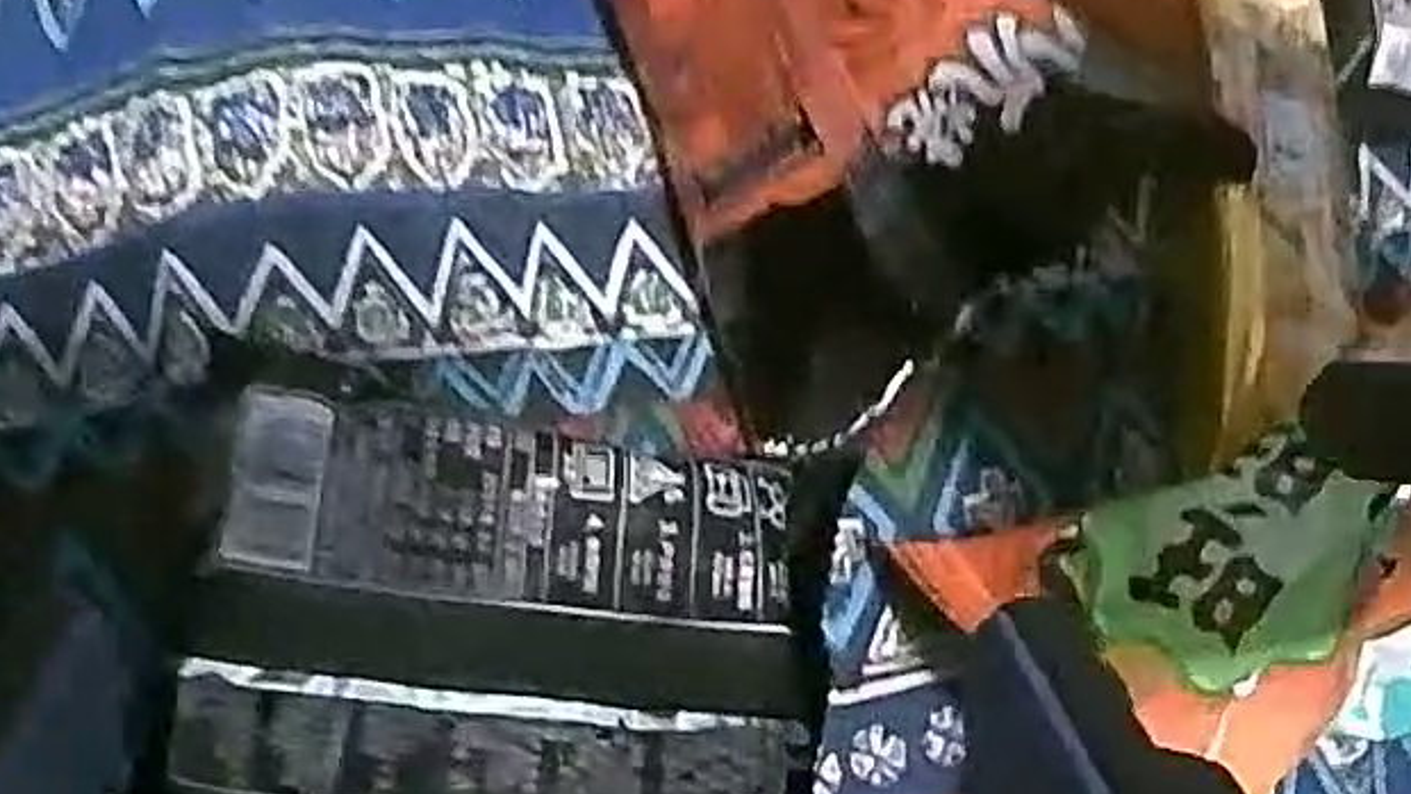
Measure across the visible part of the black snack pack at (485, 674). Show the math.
Actual span: about 9.5 cm
Opposite edges: (182, 633), (820, 721)
Span in the image = sqrt((820 - 182)^2 + (721 - 633)^2) = 644 px
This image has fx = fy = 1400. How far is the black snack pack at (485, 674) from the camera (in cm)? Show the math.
Distance = focal length * actual span / span in the image = 1400 * 9.5 / 644 = 20.7 cm
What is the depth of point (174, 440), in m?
0.230
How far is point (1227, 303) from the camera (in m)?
0.252
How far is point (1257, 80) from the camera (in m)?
0.269
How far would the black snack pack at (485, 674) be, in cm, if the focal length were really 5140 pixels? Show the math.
Distance = focal length * actual span / span in the image = 5140 * 9.5 / 644 = 75.8 cm
